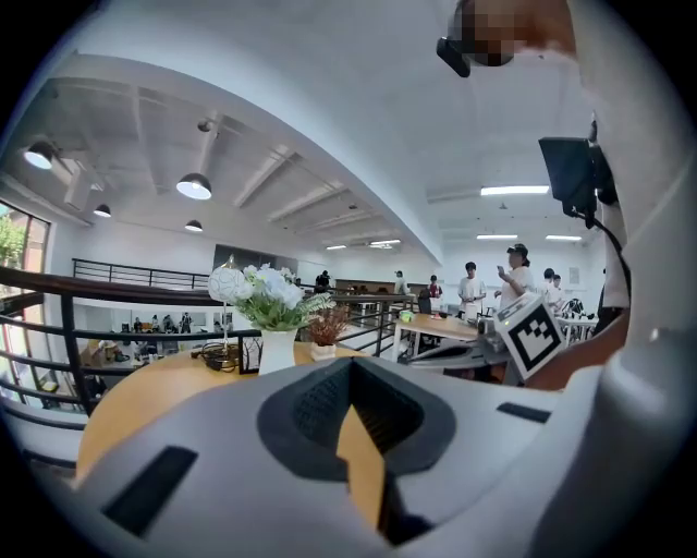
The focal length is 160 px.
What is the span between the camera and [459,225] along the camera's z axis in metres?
4.474

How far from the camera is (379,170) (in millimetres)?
1800

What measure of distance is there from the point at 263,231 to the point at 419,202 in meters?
5.318

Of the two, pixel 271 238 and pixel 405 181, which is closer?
pixel 405 181

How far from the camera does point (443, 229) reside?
484.4 cm

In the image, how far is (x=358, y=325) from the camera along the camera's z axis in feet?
12.584

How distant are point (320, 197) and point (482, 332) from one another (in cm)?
453.2

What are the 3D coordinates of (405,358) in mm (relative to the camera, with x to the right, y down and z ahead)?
(868, 1207, 2308)

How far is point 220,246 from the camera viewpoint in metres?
4.597

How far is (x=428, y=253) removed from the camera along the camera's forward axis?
3878mm

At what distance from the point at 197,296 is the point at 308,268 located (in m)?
6.187

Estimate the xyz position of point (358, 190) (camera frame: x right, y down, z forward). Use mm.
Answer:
(104, -948, 1615)

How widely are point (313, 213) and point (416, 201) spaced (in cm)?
327.2

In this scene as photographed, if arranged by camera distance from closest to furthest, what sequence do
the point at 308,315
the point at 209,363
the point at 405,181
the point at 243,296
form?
the point at 243,296
the point at 308,315
the point at 209,363
the point at 405,181

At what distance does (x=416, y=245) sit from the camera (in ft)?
11.177

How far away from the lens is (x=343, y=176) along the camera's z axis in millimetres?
1394

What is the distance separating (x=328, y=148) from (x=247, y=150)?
2822mm

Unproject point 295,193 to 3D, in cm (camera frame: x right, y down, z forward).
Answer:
(-147.6, -238.6, 413.3)

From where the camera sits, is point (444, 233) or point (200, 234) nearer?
point (200, 234)

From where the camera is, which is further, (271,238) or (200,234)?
(271,238)

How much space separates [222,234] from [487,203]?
25.044 feet

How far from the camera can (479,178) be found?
2.539 metres

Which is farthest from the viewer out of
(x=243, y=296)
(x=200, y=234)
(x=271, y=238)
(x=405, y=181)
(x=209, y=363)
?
(x=271, y=238)
